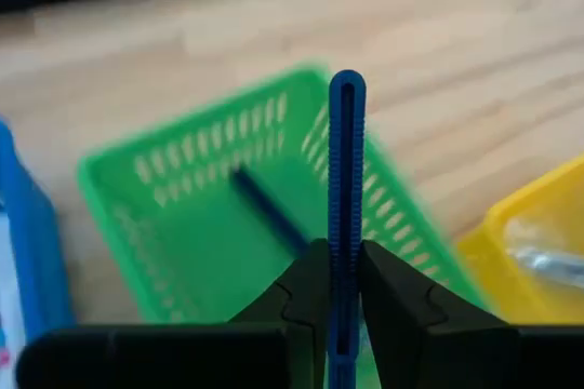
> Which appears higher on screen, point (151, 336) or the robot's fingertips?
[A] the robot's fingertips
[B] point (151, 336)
[A] the robot's fingertips
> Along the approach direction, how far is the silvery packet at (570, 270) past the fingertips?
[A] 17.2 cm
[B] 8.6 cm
[B] 8.6 cm
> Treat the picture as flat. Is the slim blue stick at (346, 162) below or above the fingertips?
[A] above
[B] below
[A] above
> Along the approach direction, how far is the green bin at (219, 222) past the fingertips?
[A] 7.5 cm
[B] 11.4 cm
[A] 7.5 cm
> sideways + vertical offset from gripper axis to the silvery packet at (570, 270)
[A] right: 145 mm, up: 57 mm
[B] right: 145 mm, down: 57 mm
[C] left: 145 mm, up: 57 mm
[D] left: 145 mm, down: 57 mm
[B] right: 145 mm, down: 57 mm
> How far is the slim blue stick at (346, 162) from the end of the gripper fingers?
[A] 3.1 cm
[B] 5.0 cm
[A] 3.1 cm
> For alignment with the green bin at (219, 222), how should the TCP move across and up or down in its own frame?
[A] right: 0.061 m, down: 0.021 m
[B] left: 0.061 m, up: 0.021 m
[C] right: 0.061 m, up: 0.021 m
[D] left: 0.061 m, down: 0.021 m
[D] left: 0.061 m, down: 0.021 m
